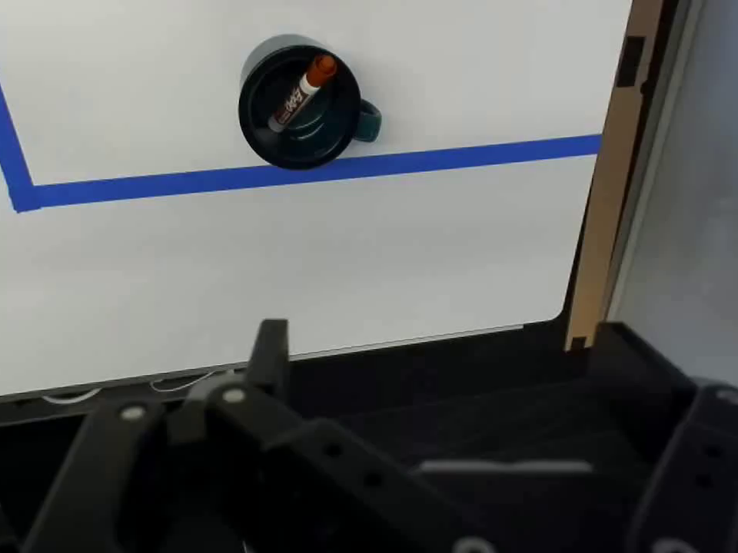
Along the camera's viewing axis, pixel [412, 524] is 7 centimeters out.
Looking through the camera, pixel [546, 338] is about 190 centimeters away.
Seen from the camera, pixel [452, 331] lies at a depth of 77 centimeters.
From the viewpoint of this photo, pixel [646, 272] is 172 centimeters away.
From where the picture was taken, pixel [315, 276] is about 67 centimeters away.
